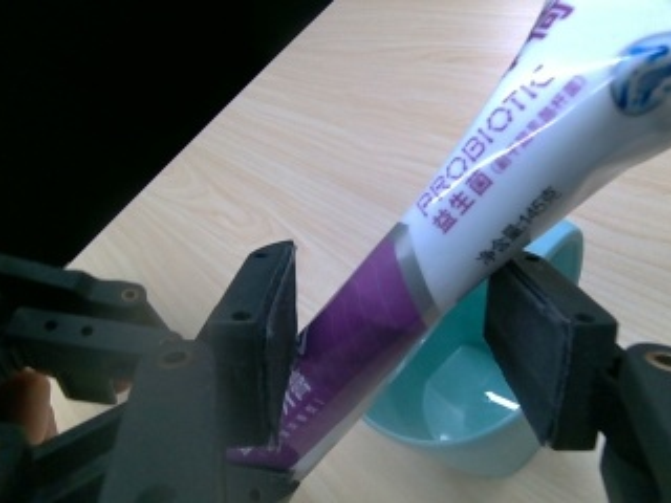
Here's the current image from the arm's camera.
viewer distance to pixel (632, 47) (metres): 0.065
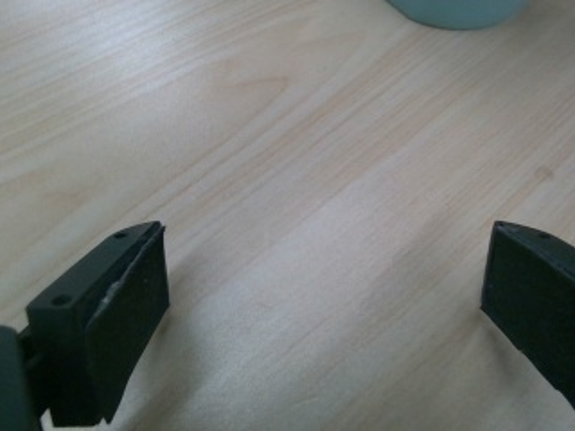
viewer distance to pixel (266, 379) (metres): 0.098
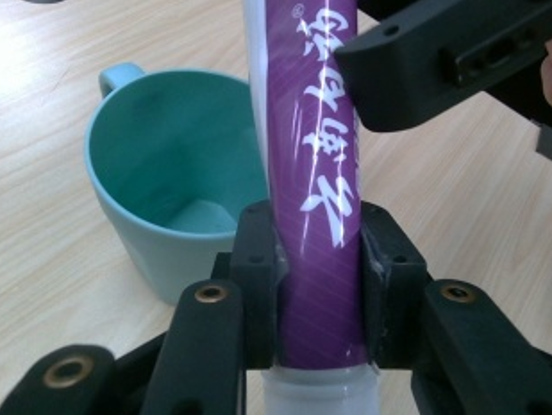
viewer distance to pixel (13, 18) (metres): 0.307
